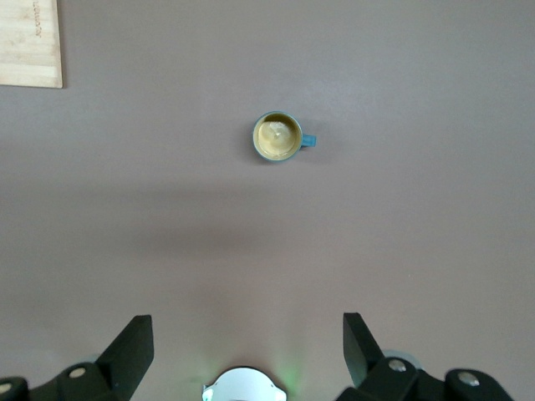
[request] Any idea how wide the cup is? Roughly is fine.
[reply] 89 mm
